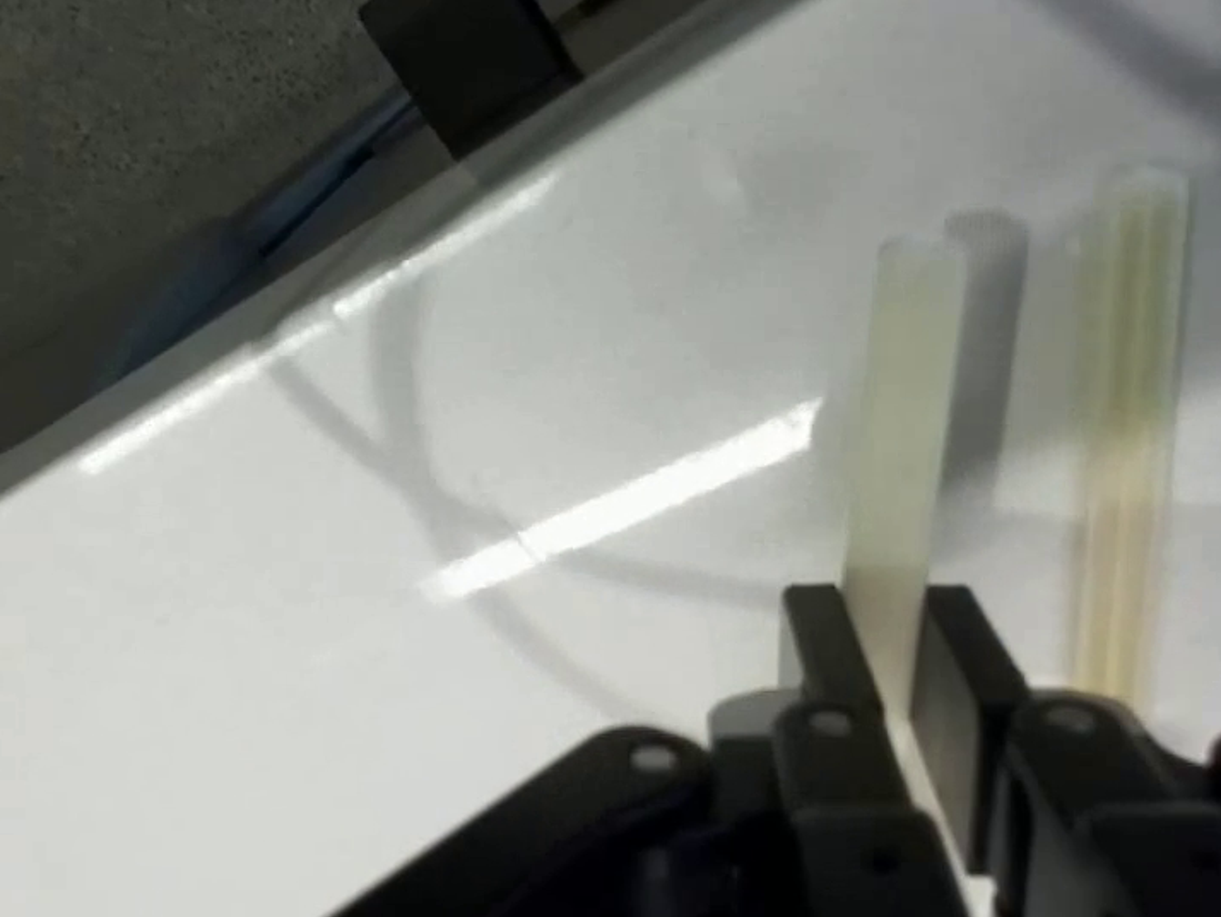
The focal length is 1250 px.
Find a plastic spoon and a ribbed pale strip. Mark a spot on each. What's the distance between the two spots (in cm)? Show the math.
Plastic spoon: at (908, 406), depth ≈ 16.7 cm
Ribbed pale strip: at (1127, 440), depth ≈ 16.7 cm
Gap in the image plane ≈ 2.9 cm
Depth gap = 16.7 - 16.7 = 0.0 cm
Distance = √(gap in the image plane² + depth gap²) = √(2.9² + 0.0²) = 2.9 cm
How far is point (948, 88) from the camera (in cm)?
14.9
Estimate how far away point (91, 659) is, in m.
0.245
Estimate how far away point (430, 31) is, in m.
0.270
